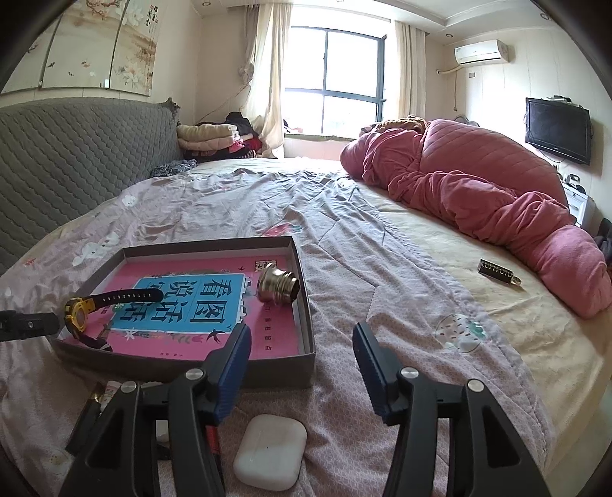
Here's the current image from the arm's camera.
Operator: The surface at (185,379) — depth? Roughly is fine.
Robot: 7 centimeters
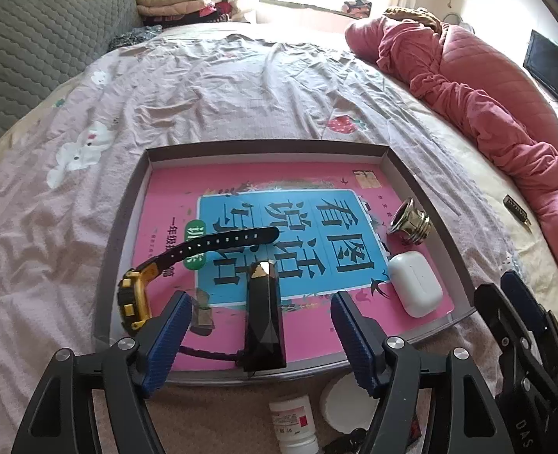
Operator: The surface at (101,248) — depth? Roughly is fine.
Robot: 18 centimeters
